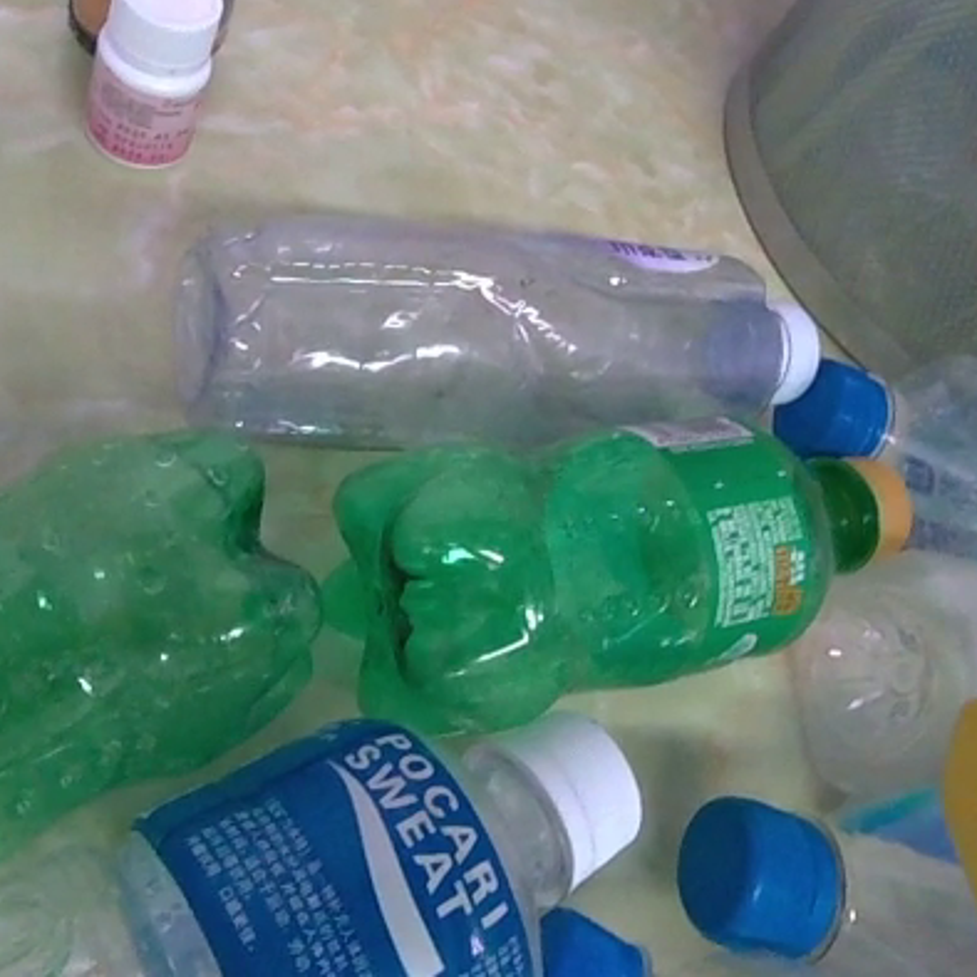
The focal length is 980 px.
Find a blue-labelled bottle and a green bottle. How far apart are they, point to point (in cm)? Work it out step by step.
Blue-labelled bottle: pixel (358, 854), depth ≈ 14.8 cm
Green bottle: pixel (633, 556), depth ≈ 20.5 cm
Offset across the image ≈ 6.3 cm
Depth offset = 20.5 - 14.8 = 5.7 cm
Total distance = sqrt(offset across the image^2 + depth offset^2) = sqrt(6.3^2 + 5.7^2) = 8.5 cm
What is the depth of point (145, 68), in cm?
23.7
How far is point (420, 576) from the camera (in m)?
0.192
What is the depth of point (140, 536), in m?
0.158
